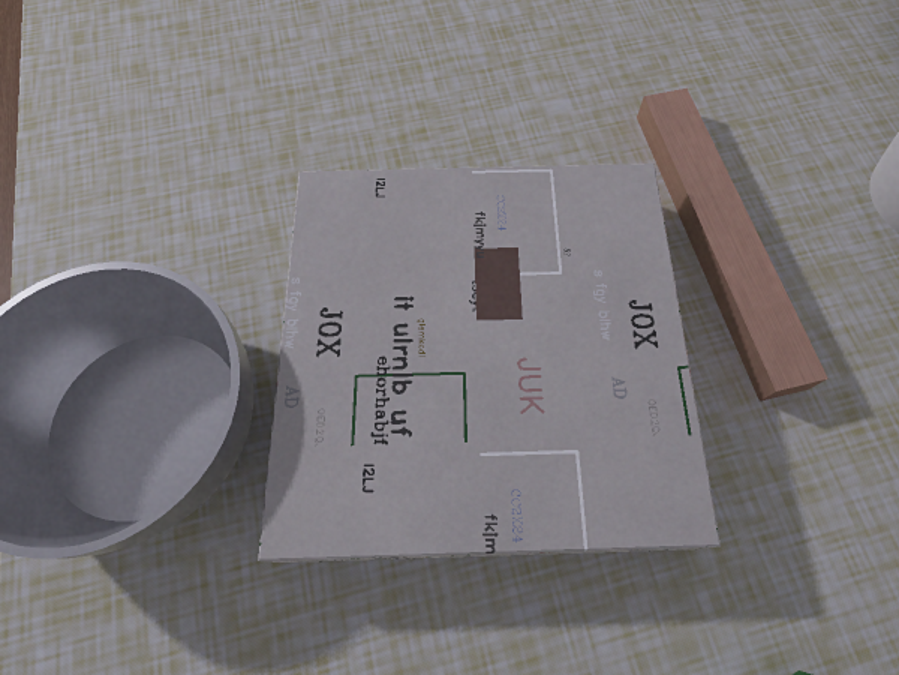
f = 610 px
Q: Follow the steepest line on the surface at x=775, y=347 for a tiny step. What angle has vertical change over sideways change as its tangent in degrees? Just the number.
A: 0
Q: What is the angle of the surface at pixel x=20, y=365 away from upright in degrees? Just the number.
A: 15
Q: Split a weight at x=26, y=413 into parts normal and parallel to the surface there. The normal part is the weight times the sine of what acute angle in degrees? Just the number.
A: 25
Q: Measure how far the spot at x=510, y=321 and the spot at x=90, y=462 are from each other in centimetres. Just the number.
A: 21.1
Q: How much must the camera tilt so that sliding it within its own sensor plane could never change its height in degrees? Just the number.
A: 21
